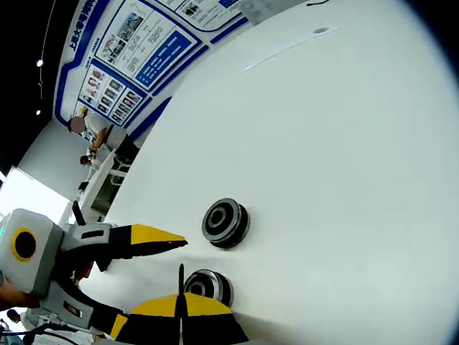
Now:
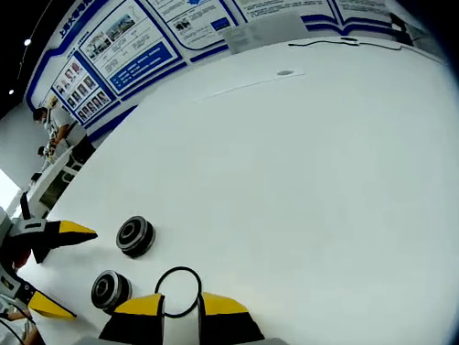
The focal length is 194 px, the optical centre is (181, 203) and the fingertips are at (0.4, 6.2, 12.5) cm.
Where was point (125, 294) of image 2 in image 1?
[227, 295]
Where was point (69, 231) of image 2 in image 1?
[146, 242]
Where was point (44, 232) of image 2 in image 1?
[110, 244]
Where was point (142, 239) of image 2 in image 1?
[237, 225]
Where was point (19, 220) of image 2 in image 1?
[73, 226]
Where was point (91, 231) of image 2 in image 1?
[177, 238]
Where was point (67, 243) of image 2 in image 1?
[145, 253]
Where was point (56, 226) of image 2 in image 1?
[125, 234]
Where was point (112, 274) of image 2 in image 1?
[208, 274]
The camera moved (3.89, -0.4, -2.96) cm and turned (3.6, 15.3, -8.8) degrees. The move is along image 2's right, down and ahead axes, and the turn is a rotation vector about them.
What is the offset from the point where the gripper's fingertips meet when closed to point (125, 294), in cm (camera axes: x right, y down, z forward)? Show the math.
Same point in image 1: (227, 295)
Lens distortion: too large to triangulate
Depth by eye ≈ 16.0 cm
Right of the camera ≈ -5.1 cm
Down from the camera ≈ 8.4 cm
From the fingertips = (right, down, depth) − fingertips = (-5.1, 8.4, 16.0) − (0.4, 6.2, 12.5) = (-5.5, 2.2, 3.5) cm
If I closed now, would that point be between the fingertips? no
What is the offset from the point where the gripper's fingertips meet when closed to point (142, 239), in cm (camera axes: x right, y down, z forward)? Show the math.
Same point in image 1: (237, 225)
Lens distortion: too large to triangulate
Depth by eye ≈ 18.6 cm
Right of the camera = (x − centre x) × depth / focal length = (142 − 181) × 18.6 / 194 = -3.7 cm
Down from the camera = (y − centre y) × depth / focal length = (239 − 203) × 18.6 / 194 = 3.5 cm
From the fingertips = (right, down, depth) − fingertips = (-3.7, 3.5, 18.6) − (0.4, 6.2, 12.5) = (-4.1, -2.7, 6.1) cm
If I closed now, would that point be between the fingertips? no
